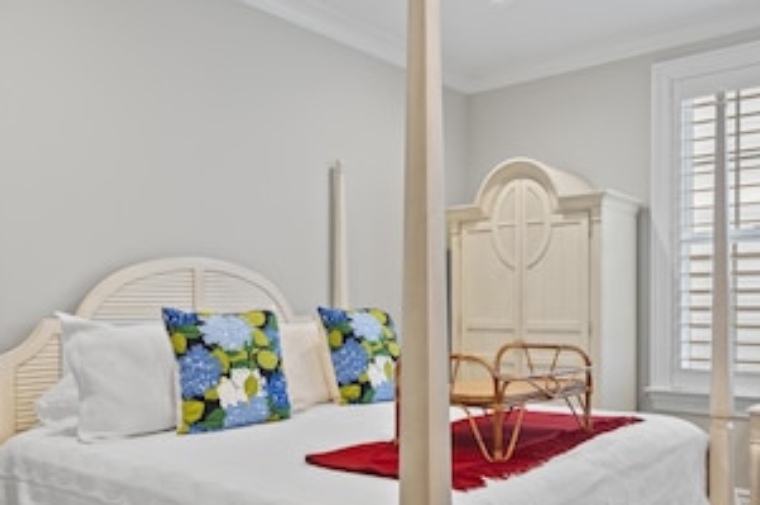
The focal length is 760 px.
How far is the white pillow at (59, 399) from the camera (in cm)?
268.6
